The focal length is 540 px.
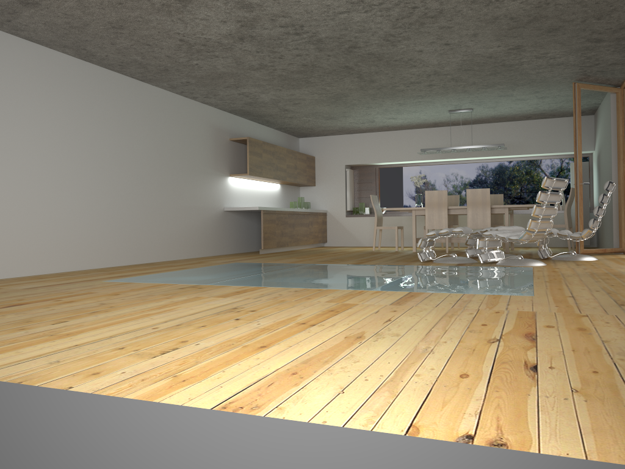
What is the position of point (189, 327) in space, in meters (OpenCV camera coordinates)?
(-0.60, 0.53, 2.65)

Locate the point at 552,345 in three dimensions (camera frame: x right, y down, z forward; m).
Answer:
(0.95, 0.50, 2.15)

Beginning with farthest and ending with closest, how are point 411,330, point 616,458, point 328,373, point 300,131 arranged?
point 300,131 → point 411,330 → point 328,373 → point 616,458

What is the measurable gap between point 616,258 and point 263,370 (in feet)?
21.5

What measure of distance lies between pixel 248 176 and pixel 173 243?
2.18 metres

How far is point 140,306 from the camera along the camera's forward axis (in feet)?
11.0

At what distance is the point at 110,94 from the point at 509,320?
5.72 meters

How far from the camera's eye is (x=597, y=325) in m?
2.54

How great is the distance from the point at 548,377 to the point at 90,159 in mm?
5906

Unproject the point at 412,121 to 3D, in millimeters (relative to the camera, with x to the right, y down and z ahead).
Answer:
(1929, -1863, 10394)

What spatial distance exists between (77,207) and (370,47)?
3.79 metres

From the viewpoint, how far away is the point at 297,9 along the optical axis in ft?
16.1

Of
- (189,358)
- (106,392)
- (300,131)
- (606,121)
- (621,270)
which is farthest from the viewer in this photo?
(300,131)

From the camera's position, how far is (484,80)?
750 centimetres

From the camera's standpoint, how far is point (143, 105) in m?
7.31

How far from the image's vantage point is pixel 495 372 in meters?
1.78

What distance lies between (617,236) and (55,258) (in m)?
7.48

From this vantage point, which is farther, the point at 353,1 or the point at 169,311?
the point at 353,1

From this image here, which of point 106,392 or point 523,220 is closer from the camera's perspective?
point 106,392

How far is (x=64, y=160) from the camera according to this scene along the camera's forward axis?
6051mm

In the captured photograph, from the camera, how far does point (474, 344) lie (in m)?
2.18

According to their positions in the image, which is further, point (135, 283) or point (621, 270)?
point (621, 270)

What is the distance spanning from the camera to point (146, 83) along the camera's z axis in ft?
24.2
